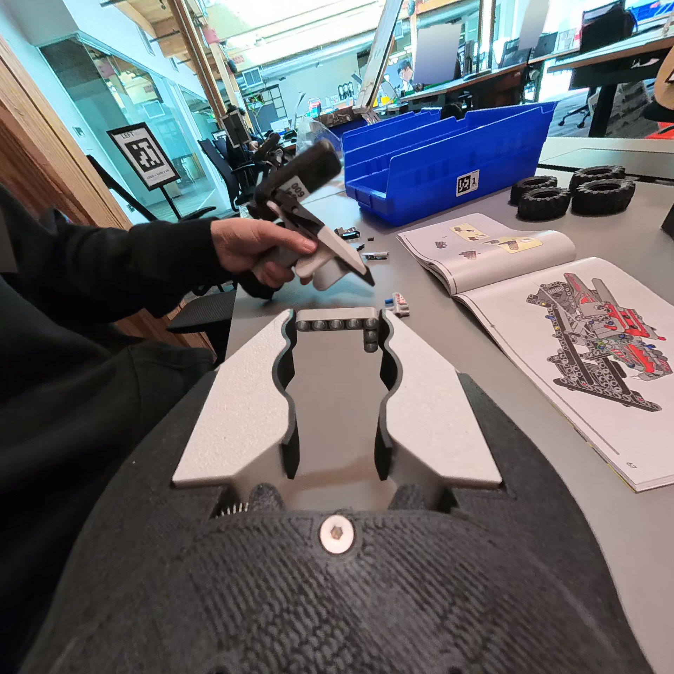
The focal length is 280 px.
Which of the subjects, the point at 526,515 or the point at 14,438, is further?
the point at 14,438

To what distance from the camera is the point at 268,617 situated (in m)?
0.04

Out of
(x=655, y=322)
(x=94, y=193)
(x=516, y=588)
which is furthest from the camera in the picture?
(x=94, y=193)

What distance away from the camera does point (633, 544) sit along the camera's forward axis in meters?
0.12

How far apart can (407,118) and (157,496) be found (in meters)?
1.01

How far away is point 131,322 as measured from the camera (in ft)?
2.50

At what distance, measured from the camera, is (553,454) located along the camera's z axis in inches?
6.20

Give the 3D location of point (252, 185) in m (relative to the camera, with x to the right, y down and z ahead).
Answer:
(-0.926, -1.651, 3.090)

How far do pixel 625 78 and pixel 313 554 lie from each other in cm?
250.4

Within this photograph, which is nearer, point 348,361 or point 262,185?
point 348,361

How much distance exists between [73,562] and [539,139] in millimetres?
649

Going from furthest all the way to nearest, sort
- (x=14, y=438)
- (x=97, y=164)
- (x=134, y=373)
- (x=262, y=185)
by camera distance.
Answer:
1. (x=97, y=164)
2. (x=262, y=185)
3. (x=134, y=373)
4. (x=14, y=438)

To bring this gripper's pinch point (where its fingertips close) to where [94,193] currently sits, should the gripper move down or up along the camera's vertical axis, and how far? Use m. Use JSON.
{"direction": "up", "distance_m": 0.337}

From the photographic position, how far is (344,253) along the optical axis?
28.7cm

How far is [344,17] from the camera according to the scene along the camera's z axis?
15.484ft

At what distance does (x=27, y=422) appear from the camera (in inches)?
7.32

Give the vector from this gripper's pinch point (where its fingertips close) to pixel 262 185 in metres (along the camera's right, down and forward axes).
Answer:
(-0.091, -0.170, 0.192)

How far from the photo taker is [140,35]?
4558mm

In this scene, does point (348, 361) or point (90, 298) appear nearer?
point (348, 361)

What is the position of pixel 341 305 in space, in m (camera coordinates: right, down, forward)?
(0.005, -0.037, 0.330)

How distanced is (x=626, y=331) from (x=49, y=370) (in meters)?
0.43

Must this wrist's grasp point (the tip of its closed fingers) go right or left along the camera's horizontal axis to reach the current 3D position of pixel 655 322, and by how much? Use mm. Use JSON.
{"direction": "right", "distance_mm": 231}

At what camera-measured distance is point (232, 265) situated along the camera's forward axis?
1.156ft

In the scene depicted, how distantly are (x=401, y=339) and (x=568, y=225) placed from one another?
1.216ft

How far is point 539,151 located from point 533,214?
0.19m

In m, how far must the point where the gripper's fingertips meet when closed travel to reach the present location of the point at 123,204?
4.57

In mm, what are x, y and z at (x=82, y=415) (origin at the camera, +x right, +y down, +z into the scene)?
(-189, 58, 210)
